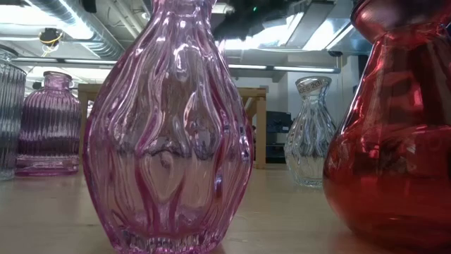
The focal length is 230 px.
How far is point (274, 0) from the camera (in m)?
0.605
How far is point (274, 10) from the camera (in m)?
0.623
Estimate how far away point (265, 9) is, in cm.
61.1
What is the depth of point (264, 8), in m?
0.613
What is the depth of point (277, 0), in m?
0.605
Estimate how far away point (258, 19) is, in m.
0.626
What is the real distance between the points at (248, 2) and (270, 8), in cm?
6.1
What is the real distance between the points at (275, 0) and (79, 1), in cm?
46.4
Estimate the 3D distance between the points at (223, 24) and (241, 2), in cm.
8.7
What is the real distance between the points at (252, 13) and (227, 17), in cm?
6.8
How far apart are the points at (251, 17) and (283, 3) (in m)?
0.089
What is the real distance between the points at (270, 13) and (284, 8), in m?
0.037
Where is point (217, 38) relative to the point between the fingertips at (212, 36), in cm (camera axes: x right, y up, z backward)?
1.4, -0.3, -0.9
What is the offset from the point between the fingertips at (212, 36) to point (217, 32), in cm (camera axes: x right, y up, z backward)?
1.5, 0.2, 2.0
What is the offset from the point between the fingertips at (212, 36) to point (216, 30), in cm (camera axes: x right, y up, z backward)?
1.3, 0.7, 2.1
